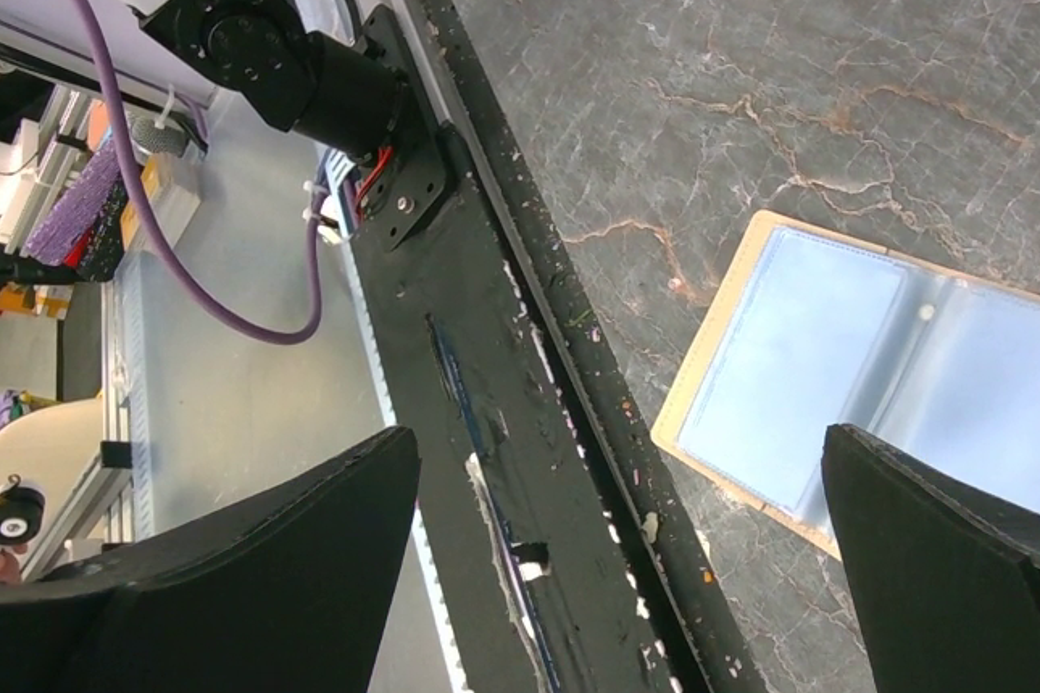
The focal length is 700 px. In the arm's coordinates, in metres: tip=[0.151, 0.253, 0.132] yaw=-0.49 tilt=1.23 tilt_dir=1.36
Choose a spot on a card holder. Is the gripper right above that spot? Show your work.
Card holder: pixel (931, 382)
Where the gripper would land: (835, 477)
Offset right in the image ≈ 0.036 m
Offset up in the image ≈ 0.027 m
Image right, in the arm's axes = (cos(yaw), sin(yaw)) = (cos(-0.49), sin(-0.49)) = (0.882, -0.471)
Image up, in the arm's axes = (-sin(yaw), cos(yaw)) = (0.471, 0.882)
Move = offset right × image right + offset up × image up = 0.036 × (0.882, -0.471) + 0.027 × (0.471, 0.882) = (0.044, 0.007) m
Target = tip + move = (0.151, 0.253) + (0.044, 0.007) = (0.195, 0.260) m
Length of the move = √(0.044² + 0.007²) = 0.045 m
Lined up (within 0.02 m)? 0.045 ≥ 0.02, so no
